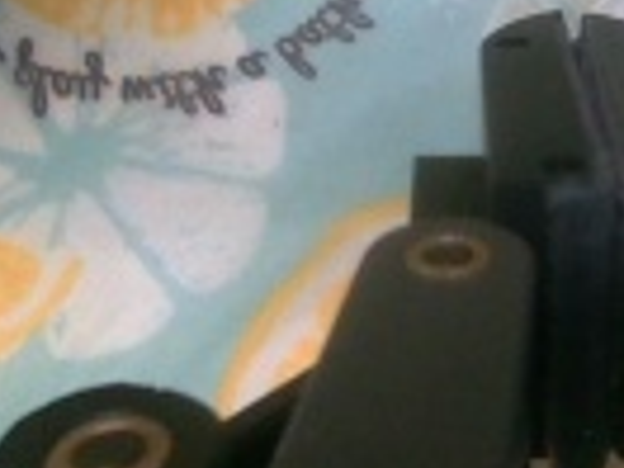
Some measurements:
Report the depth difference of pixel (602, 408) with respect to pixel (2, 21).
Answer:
-41 mm
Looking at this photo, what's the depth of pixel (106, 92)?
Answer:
113 mm
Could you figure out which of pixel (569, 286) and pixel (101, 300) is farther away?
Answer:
pixel (101, 300)
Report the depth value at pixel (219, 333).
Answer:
106 mm
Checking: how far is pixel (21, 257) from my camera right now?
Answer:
109 mm
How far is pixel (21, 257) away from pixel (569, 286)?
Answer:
61 mm
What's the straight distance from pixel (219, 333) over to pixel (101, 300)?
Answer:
12 mm
